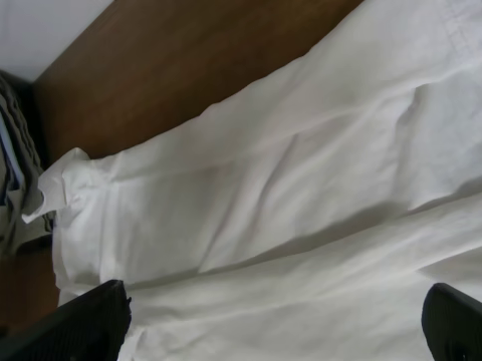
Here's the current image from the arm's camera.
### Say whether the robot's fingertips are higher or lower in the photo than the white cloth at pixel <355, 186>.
lower

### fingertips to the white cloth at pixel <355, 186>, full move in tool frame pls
5.7 cm to the right, then 3.2 cm down, then 14.4 cm forward

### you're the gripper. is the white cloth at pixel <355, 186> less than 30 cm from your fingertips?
yes

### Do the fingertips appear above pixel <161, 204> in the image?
no

